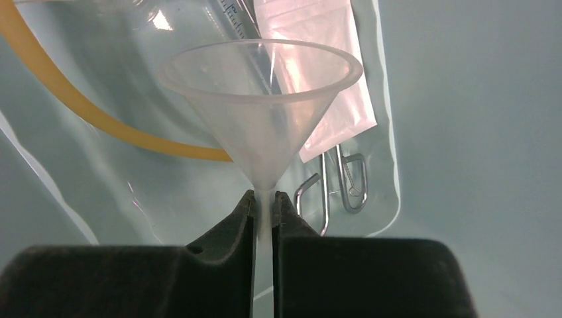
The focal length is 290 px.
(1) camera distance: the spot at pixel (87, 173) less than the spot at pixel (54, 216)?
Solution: no
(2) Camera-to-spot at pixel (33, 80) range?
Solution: 5.4 inches
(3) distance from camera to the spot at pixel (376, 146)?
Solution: 7.8 inches
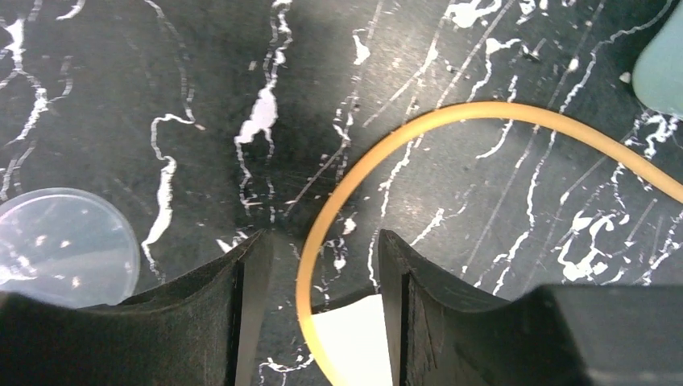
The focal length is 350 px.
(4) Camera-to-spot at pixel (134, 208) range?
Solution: 6.7 inches
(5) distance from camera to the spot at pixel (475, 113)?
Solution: 6.3 inches
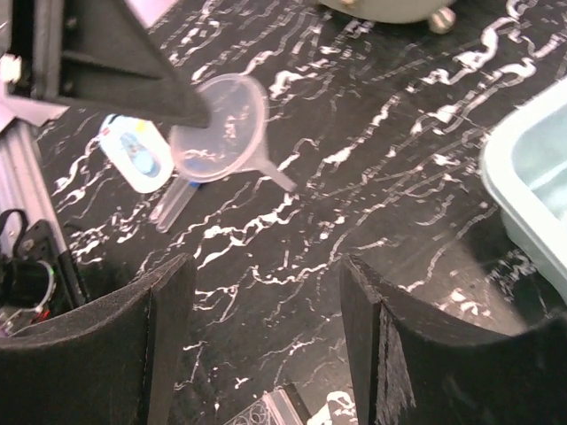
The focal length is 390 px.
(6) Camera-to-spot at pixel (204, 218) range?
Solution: 17.4 inches
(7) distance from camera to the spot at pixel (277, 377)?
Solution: 14.1 inches
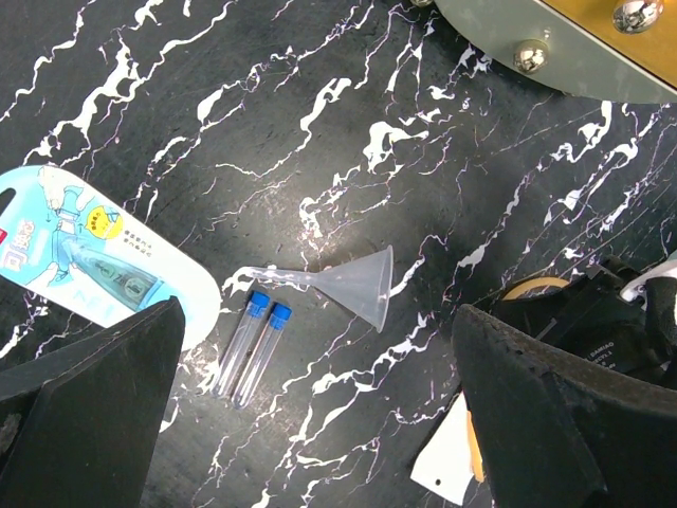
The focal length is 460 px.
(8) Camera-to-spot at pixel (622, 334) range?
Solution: 10.4 inches
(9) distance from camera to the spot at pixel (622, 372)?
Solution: 9.9 inches
